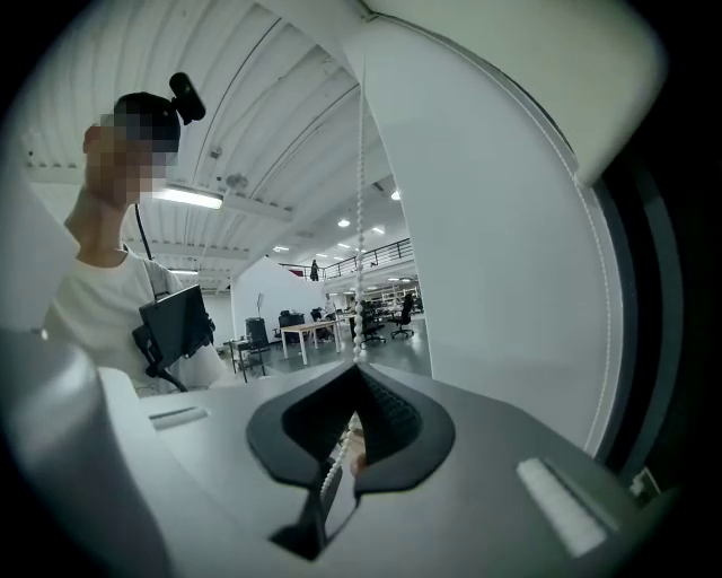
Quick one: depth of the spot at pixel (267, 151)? 1.22 m
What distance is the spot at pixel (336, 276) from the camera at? 4.57 m
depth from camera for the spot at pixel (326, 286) 4.74 m
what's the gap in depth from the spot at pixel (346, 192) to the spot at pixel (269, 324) 2.33 m
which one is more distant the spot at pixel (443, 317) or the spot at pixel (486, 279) the spot at pixel (443, 317)
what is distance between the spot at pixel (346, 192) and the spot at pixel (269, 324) 3.80 m
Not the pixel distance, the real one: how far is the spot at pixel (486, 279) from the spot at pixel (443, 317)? 0.06 m
